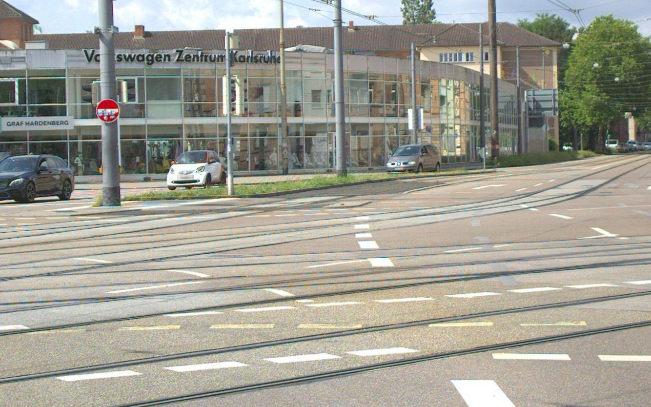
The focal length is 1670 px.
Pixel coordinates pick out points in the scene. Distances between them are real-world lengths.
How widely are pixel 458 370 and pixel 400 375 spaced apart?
1.31ft

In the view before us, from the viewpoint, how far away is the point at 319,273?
1896 centimetres

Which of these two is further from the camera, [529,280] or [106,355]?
[529,280]

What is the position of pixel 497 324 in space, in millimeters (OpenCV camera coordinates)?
(1343, 940, 13140)

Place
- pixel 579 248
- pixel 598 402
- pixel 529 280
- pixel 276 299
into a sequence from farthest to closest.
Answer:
pixel 579 248 → pixel 529 280 → pixel 276 299 → pixel 598 402

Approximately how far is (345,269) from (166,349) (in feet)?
24.1

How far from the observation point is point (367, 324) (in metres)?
13.3

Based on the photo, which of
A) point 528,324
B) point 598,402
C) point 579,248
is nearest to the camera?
point 598,402

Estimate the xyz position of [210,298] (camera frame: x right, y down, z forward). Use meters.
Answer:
(-1.09, 0.89, 15.75)

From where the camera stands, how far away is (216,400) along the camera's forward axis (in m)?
9.39

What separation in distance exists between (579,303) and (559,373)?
435 centimetres

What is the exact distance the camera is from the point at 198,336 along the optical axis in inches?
496

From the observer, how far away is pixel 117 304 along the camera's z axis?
51.0ft

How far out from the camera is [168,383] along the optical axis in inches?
398

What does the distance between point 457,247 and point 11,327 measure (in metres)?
10.4

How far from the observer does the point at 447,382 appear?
1016 centimetres

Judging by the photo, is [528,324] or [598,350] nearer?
[598,350]

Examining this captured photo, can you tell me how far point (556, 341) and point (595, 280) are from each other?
5095 mm

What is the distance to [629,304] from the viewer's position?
573 inches

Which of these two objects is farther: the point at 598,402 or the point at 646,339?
the point at 646,339

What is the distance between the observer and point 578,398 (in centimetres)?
953

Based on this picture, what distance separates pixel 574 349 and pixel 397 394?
2278 millimetres

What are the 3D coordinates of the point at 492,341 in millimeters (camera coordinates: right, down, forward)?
(1186, 981, 11984)
